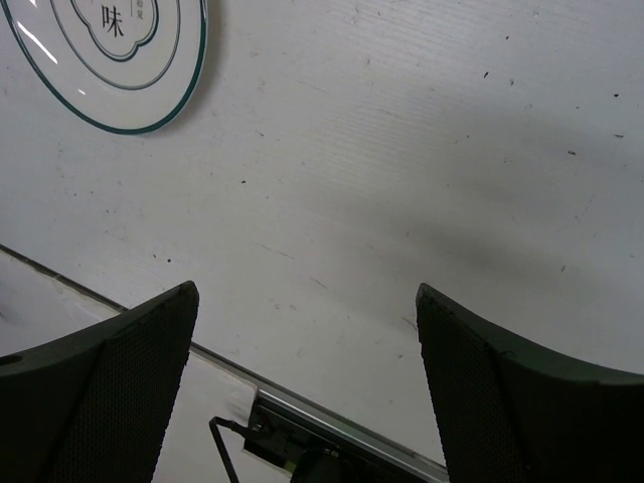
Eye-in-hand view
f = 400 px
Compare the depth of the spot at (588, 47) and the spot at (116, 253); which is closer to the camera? The spot at (588, 47)
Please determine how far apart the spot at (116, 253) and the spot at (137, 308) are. 331 millimeters
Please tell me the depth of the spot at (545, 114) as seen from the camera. 213 millimeters
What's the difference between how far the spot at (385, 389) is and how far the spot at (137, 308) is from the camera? 237 millimeters
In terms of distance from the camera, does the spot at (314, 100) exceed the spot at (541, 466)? Yes
